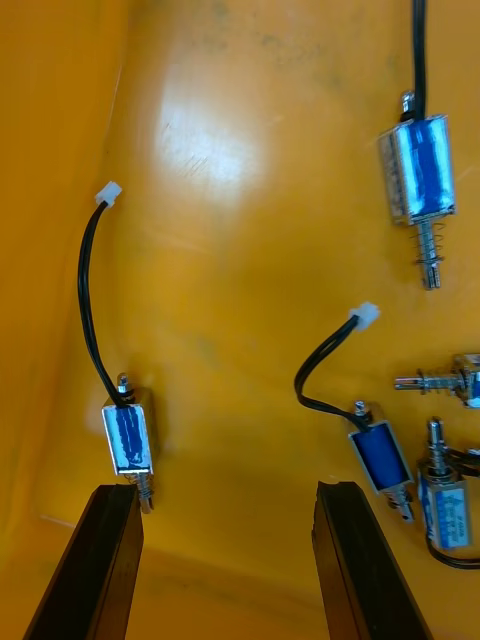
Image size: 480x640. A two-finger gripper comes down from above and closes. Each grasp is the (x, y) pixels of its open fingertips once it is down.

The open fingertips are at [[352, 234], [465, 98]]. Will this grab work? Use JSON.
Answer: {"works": true}

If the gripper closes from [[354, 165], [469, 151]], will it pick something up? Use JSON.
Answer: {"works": true}

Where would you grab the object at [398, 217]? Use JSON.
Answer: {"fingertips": [[351, 178], [473, 151]]}

